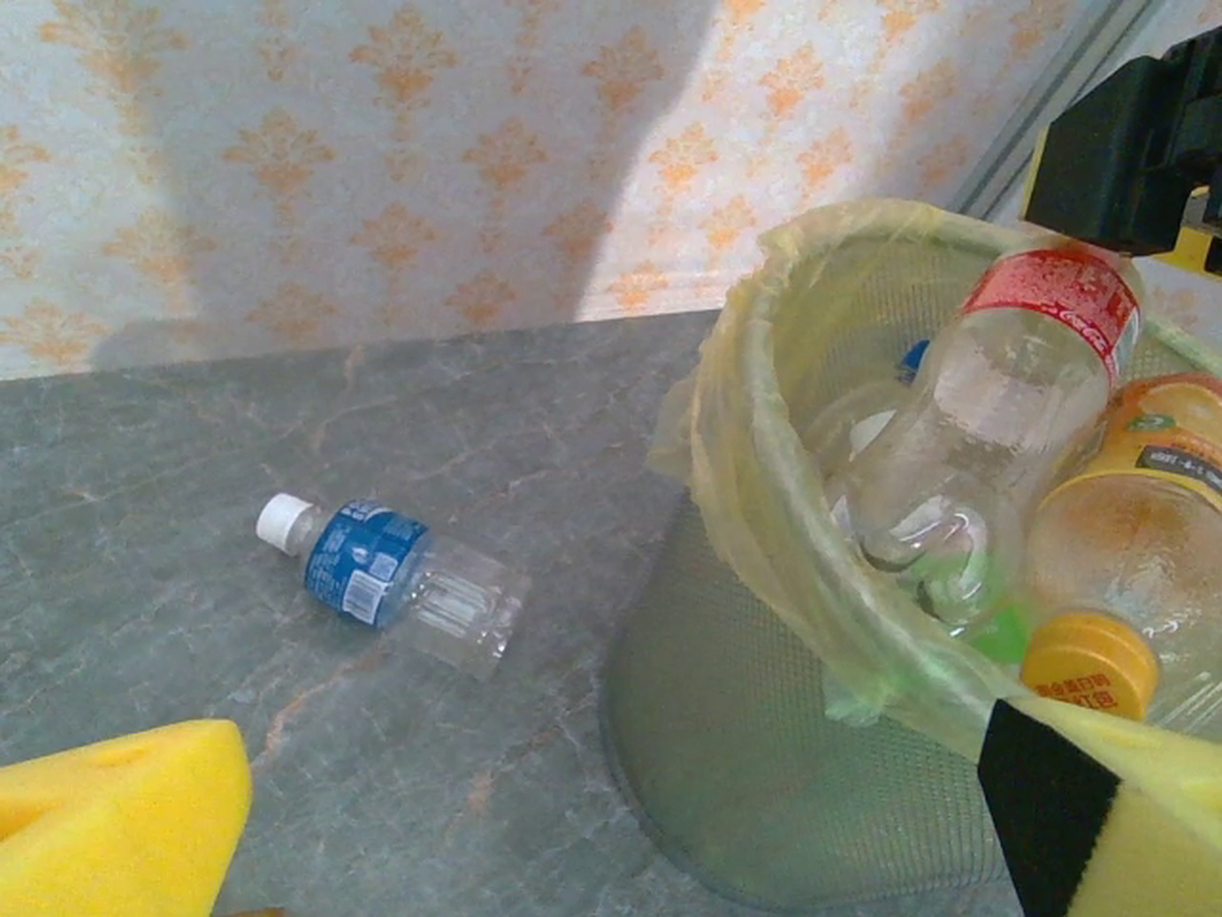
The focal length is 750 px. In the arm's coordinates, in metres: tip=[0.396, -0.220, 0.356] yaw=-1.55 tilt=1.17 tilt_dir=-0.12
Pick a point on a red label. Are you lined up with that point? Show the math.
Red label: at (1062, 285)
Going straight down, the gripper lands: below the picture
Offset right in the picture ≈ 0.172 m
Offset up in the picture ≈ 0.180 m
Picture right, in the arm's axes = (cos(yaw), sin(yaw)) = (cos(-1.55), sin(-1.55)) = (0.021, -1.000)
Picture up, in the arm's axes = (-sin(yaw), cos(yaw)) = (1.000, 0.021)
Move = offset right × picture right + offset up × picture up = 0.172 × (0.021, -1.000) + 0.180 × (1.000, 0.021) = (0.184, -0.168) m
Goal = tip + move = (0.396, -0.220) + (0.184, -0.168) = (0.580, -0.388) m
Distance to move = √(0.184² + (-0.168)²) = 0.249 m
Lined up (within 0.02 m)? 0.249 ≥ 0.02, so no
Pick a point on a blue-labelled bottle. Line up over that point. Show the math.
Blue-labelled bottle: at (375, 564)
Going straight down, the gripper lands: below the picture
Offset right in the picture ≈ -0.048 m
Offset up in the picture ≈ 0.185 m
Picture right, in the arm's axes = (cos(yaw), sin(yaw)) = (cos(-1.55), sin(-1.55)) = (0.021, -1.000)
Picture up, in the arm's axes = (-sin(yaw), cos(yaw)) = (1.000, 0.021)
Move = offset right × picture right + offset up × picture up = -0.048 × (0.021, -1.000) + 0.185 × (1.000, 0.021) = (0.184, 0.052) m
Goal = tip + move = (0.396, -0.220) + (0.184, 0.052) = (0.580, -0.168) m
Distance to move = √(0.184² + 0.052²) = 0.191 m
Lined up before moving (within 0.02 m)? 0.191 ≥ 0.02, so no
